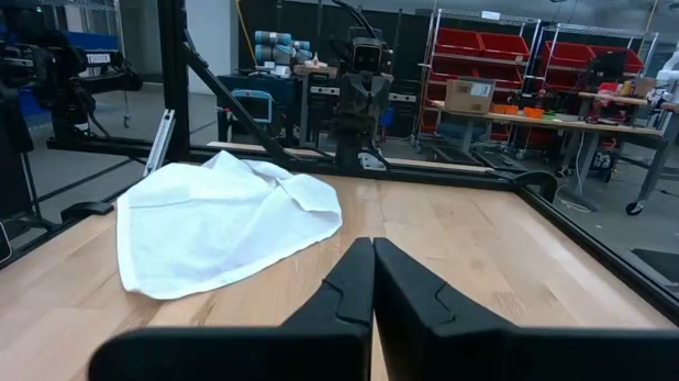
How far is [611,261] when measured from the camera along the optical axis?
0.487m

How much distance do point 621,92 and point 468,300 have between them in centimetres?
406.3

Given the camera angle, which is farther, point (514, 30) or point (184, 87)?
point (514, 30)

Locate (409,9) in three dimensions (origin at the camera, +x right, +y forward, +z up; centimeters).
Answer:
(71.6, 364.7, 186.2)

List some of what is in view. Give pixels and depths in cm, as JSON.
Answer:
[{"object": "napkin", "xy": [216, 215], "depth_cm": 46.7}]

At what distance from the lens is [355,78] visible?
55.4 centimetres

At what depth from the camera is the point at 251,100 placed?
2459 mm

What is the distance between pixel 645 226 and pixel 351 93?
10.305 ft

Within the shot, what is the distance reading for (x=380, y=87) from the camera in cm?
54.5

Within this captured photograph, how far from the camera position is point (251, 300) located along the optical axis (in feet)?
1.174

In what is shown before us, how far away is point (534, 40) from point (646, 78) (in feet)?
3.818

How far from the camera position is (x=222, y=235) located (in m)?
0.444

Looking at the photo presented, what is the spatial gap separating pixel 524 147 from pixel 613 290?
356.6cm

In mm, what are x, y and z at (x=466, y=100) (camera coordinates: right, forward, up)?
(966, 2715, 687)

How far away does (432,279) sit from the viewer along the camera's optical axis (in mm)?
77

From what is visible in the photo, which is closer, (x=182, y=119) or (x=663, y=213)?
(x=182, y=119)

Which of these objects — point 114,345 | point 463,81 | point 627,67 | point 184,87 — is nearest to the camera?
point 114,345

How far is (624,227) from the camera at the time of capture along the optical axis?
8.646ft
